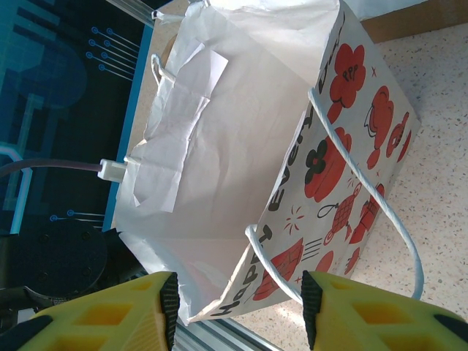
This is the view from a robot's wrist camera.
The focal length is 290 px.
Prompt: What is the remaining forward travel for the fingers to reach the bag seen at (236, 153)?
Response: About 230 mm

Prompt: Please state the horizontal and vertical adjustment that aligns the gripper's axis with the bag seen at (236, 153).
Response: Left by 1 mm, down by 44 mm

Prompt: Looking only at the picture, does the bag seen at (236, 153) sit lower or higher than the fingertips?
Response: Higher

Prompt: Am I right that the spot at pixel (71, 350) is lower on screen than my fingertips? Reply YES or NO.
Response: YES

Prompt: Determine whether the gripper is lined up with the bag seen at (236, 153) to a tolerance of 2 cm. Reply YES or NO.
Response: NO

